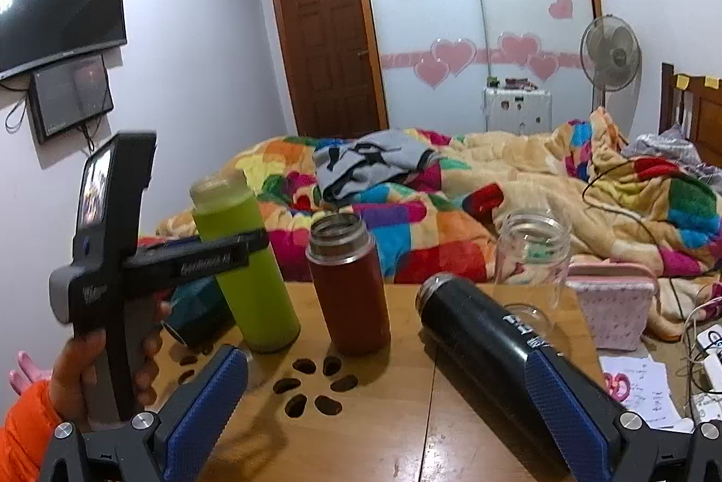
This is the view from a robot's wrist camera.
the red-brown flask near (350, 294) long side:
14cm.
width (the red-brown flask near (350, 294)):
6cm.
dist the red-brown flask near (350, 294) to the cluttered bed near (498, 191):
48cm.
point-to-point distance the black flask near (498, 362)–the round wooden table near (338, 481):
15cm.
